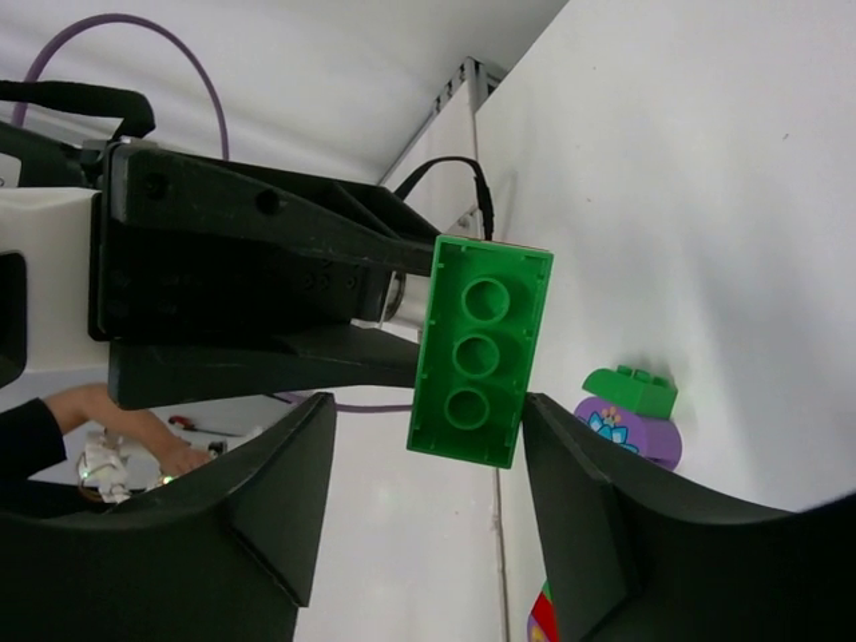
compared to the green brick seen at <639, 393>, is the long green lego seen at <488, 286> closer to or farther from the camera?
Closer
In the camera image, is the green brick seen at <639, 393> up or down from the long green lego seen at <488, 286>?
Down
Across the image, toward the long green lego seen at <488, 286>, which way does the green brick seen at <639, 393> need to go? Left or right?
Left
